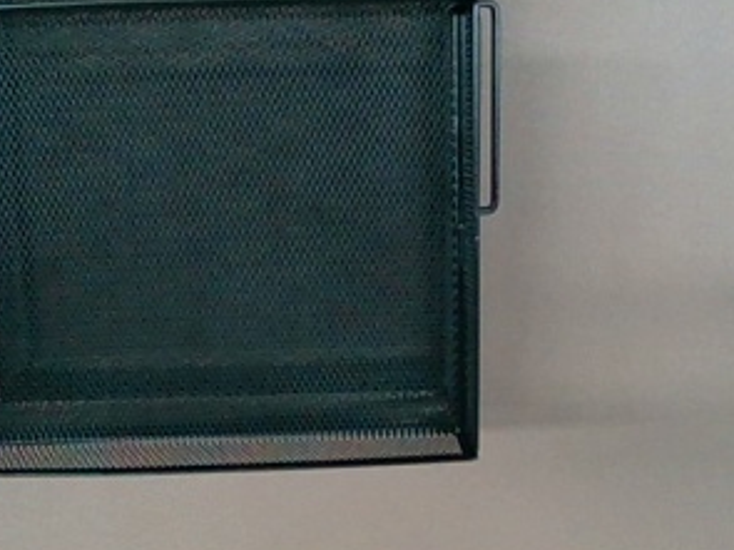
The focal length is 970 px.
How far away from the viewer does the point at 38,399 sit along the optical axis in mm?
503

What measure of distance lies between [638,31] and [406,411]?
251mm

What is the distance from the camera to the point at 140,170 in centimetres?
53.5

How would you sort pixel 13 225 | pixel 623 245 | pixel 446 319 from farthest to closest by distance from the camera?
pixel 623 245
pixel 13 225
pixel 446 319

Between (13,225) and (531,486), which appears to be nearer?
(13,225)

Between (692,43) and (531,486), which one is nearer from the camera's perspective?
(692,43)

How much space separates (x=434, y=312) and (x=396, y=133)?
104mm

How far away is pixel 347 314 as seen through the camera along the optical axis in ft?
1.82

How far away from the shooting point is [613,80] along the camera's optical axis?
547 mm

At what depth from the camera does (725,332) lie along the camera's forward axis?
57.9 cm

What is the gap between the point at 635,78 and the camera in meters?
0.55

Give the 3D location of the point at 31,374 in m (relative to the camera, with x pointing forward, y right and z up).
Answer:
(0.538, -0.191, -0.056)

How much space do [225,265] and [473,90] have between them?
0.20m

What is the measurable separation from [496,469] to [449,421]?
0.477 ft

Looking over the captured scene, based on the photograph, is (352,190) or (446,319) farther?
(352,190)

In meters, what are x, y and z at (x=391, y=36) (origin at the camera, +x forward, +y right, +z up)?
(0.427, 0.011, 0.106)

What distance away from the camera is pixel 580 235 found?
0.56m

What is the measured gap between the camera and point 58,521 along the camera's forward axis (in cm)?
58.3

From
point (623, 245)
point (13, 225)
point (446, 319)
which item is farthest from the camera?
point (623, 245)

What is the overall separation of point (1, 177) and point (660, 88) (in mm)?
368

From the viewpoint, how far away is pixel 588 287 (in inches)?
22.42

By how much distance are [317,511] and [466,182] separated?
0.859 ft

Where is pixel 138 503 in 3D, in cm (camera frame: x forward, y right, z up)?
(58.3, -14.0, -14.0)
